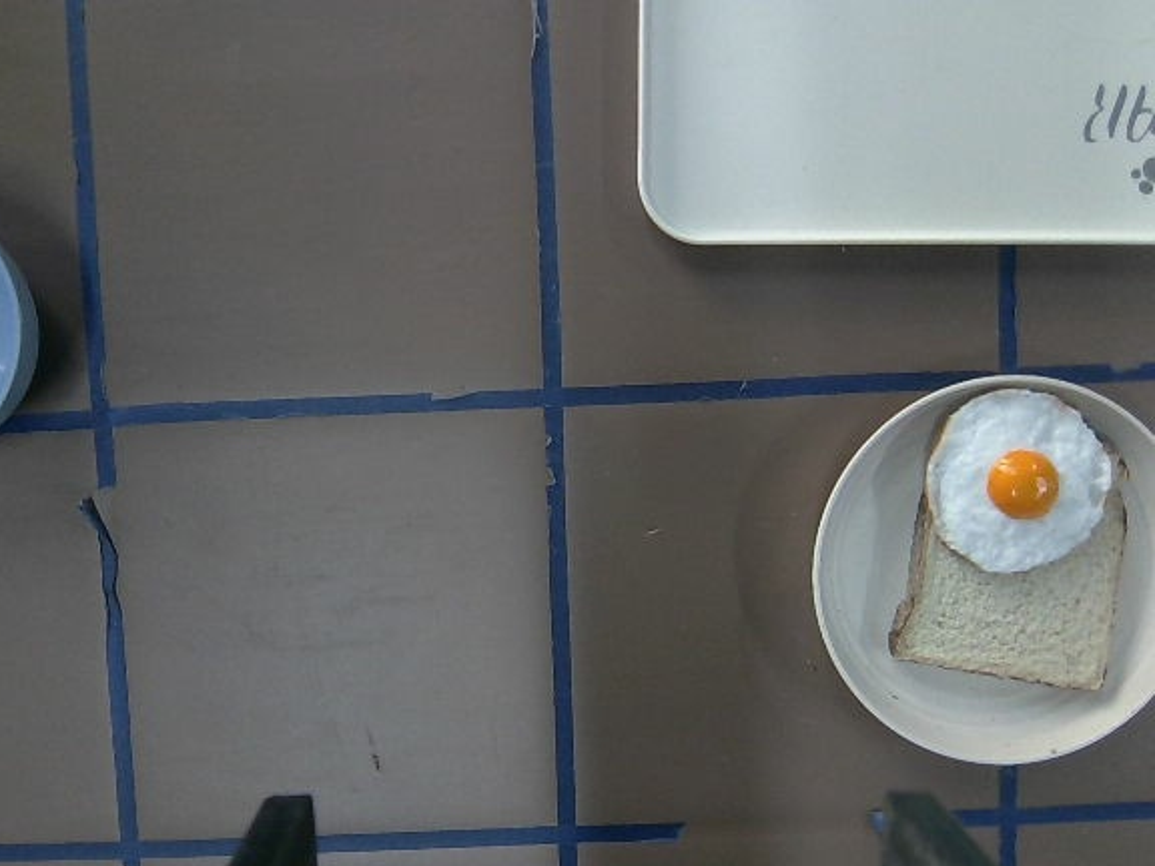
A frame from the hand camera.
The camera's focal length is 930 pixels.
How far does the plate at 965,716 sit from the egg at 1019,470?
=> I'd say 5.3 in.
Let me know the depth of the plate at 965,716.
=> It's 19.3 in away.
I'm curious how wide the egg at 1019,470 is.
=> Looks like 3.5 in.
